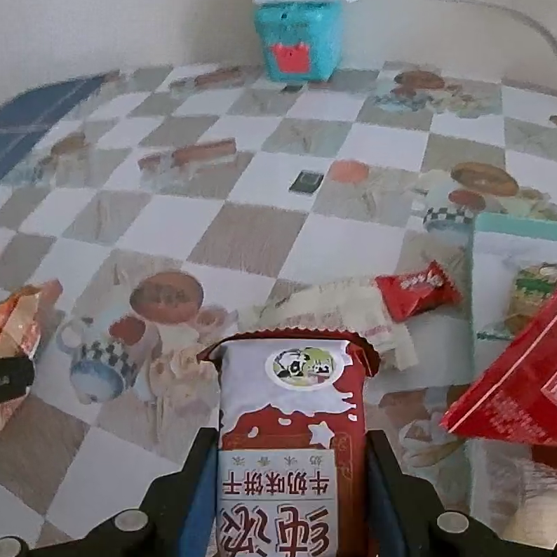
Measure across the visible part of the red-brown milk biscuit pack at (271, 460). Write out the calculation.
Actual size ≈ 3.7 cm
Endpoints: (218, 459), (364, 462)
Size in pixels = √((364 − 218)² + (462 − 459)²) = 146 px
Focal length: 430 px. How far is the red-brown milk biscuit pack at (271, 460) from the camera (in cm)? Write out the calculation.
Depth = focal length × actual size ÷ size in pixels = 430 × 3.7 ÷ 146 = 10.9 cm
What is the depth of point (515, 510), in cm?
13.2
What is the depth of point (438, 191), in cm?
28.6
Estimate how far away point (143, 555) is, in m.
0.069
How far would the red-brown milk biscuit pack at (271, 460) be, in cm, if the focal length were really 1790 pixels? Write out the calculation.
Depth = focal length × actual size ÷ size in pixels = 1790 × 3.7 ÷ 146 = 45.4 cm
